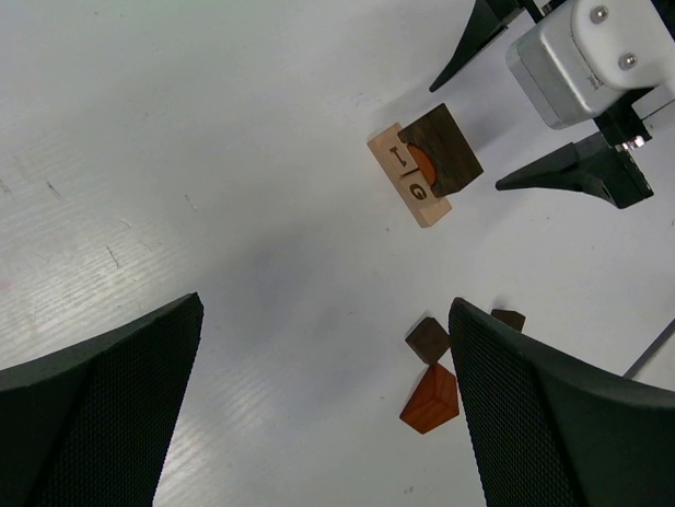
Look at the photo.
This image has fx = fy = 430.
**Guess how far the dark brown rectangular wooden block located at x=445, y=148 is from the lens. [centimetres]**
It's 30.6 cm away.

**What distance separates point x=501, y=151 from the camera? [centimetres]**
Looks like 41.8 cm.

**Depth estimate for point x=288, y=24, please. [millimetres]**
The camera is 349 mm from point x=288, y=24.

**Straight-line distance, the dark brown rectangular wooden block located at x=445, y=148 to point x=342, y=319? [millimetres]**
My estimate is 155 mm.

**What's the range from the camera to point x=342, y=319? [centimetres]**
The camera is 35.1 cm from point x=342, y=319.

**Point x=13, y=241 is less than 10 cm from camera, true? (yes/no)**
No

